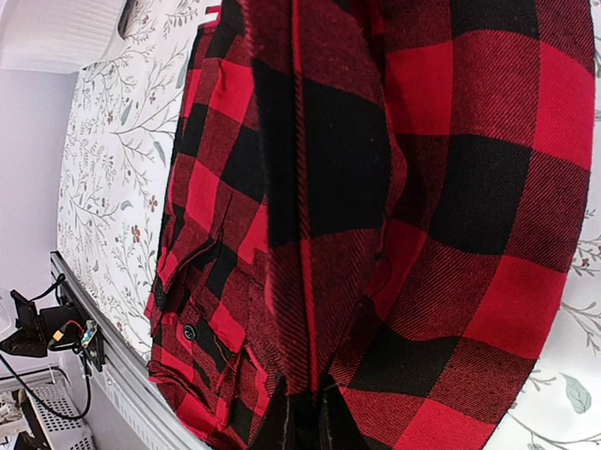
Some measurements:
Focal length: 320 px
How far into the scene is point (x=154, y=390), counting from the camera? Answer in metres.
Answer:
0.287 metres
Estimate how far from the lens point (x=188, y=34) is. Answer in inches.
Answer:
9.4 inches
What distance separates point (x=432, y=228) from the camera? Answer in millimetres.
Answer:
129 millimetres
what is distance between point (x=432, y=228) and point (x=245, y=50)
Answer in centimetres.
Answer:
15.9 centimetres
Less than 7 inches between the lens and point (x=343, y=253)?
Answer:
yep
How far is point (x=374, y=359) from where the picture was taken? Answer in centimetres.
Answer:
14.1 centimetres
